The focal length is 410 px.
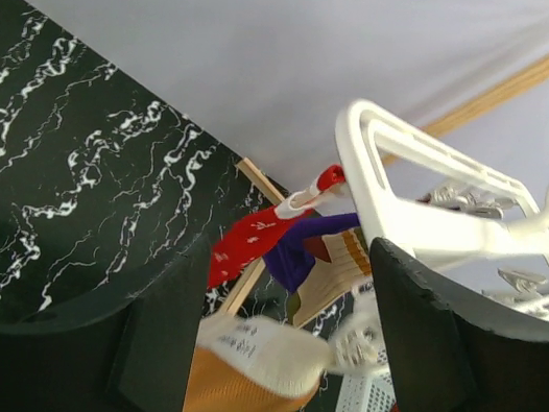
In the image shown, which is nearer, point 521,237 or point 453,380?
point 453,380

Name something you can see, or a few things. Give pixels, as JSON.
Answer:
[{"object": "white cuff", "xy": [243, 370]}]

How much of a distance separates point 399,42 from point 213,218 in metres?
0.402

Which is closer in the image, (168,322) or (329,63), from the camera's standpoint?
(168,322)

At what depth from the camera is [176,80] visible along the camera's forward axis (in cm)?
68.3

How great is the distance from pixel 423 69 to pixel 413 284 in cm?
52.3

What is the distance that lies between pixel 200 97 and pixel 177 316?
2.070 feet

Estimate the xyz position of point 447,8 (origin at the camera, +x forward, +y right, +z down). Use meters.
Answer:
(0.473, 0.209, -0.239)

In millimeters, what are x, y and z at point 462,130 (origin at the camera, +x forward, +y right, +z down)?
(609, 291, -116)

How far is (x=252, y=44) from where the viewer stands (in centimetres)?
58.9

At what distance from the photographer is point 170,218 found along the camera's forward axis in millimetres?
657

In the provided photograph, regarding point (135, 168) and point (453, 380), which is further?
point (135, 168)

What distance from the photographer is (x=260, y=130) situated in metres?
0.726

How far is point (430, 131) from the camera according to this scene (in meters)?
0.563

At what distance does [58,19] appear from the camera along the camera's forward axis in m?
0.648

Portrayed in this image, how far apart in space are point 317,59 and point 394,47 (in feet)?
0.356

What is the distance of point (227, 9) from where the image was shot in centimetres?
55.6

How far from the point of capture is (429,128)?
0.563m
